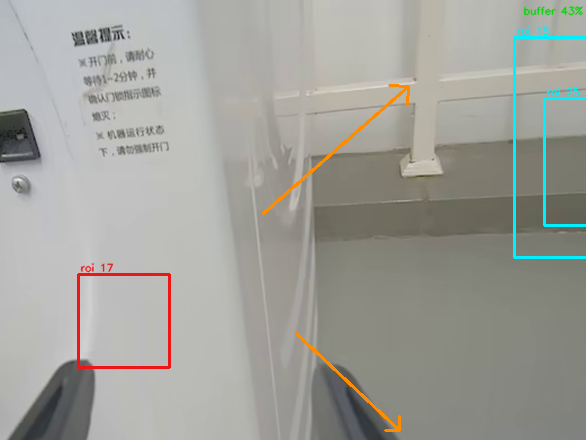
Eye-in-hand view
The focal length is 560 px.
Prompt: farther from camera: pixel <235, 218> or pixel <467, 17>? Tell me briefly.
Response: The farther one is pixel <467, 17>.

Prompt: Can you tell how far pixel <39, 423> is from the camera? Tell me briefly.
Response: It's roughly 79 mm from the lens.

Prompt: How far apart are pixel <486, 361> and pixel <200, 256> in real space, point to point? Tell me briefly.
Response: About 612 mm apart.

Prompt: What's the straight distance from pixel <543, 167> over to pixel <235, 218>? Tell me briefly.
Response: Roughly 969 mm in a straight line.

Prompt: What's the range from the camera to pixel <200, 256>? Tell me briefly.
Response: That's 227 mm.

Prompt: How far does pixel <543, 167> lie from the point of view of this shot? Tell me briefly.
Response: 1082 mm from the camera.

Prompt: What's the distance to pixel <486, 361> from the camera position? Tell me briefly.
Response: It's 745 mm away.

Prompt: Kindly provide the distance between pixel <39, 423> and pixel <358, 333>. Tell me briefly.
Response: Looks like 752 mm.

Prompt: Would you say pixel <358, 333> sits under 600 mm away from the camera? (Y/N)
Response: N

